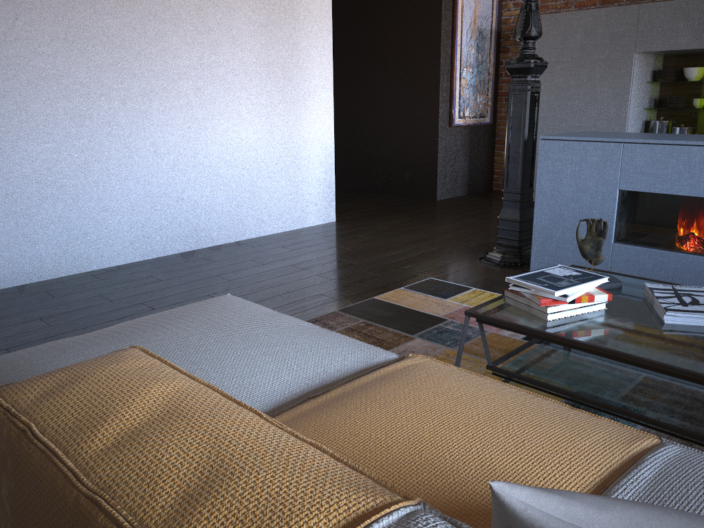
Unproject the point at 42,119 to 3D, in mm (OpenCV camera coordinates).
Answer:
(-1819, -875, 3588)

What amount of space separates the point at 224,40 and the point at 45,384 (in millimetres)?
3876

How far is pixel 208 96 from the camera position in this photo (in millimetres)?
4343

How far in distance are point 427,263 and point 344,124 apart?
365cm

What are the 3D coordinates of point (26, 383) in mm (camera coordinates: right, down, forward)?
(-513, 183, 961)

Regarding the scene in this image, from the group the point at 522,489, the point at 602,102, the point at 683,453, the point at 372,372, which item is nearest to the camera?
the point at 522,489

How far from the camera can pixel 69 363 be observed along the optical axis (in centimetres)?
160

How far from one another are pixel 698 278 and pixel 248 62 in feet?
10.9

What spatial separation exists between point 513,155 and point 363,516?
140 inches

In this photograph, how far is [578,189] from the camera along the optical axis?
3454 mm

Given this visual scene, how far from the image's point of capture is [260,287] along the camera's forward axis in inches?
141

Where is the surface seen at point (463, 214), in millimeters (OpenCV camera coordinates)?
(1047, -507, 5750)

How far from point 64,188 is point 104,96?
62cm

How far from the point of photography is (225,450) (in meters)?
0.75

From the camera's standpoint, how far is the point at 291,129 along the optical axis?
4.93 m

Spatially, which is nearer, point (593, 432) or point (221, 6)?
point (593, 432)

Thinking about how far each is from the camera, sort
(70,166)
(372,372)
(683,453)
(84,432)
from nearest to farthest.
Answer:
(84,432)
(683,453)
(372,372)
(70,166)

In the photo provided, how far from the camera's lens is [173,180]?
14.0 feet

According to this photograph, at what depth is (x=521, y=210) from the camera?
3932 mm

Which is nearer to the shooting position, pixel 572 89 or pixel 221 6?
pixel 221 6

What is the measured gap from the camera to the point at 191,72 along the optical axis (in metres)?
4.21

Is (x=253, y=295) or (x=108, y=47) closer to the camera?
(x=253, y=295)

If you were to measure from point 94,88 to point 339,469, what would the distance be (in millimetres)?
3677
